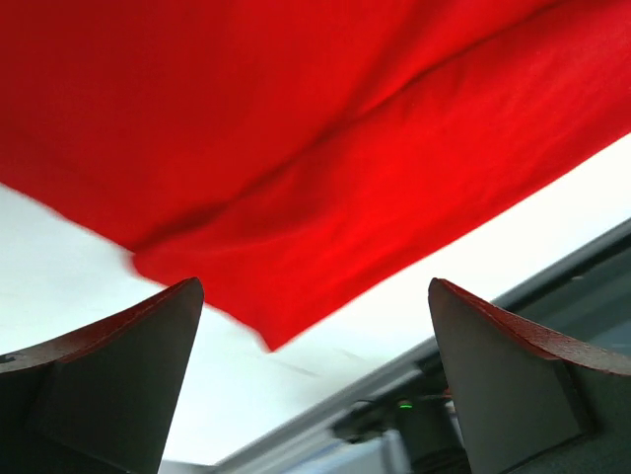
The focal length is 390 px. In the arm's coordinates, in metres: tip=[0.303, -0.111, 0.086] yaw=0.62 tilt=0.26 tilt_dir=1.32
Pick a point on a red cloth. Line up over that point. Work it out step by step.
Red cloth: pixel (281, 152)
Spot straight below the gripper: (283, 190)
Gap right in the image ~ 0.000 m
Gap up in the image ~ 0.022 m
Image right, in the arm's axes = (cos(yaw), sin(yaw)) = (cos(0.62), sin(0.62)) = (0.814, 0.581)
Image up, in the arm's axes = (-sin(yaw), cos(yaw)) = (-0.581, 0.814)
Move = gap right * image right + gap up * image up = 0.000 * (0.814, 0.581) + 0.022 * (-0.581, 0.814) = (-0.013, 0.018) m
New position = tip + move = (0.303, -0.111) + (-0.013, 0.018) = (0.290, -0.093) m
Length of the move = sqrt((-0.013)**2 + 0.018**2) = 0.022 m
Lined up already (within 0.02 m)? 0.022 >= 0.02, so no
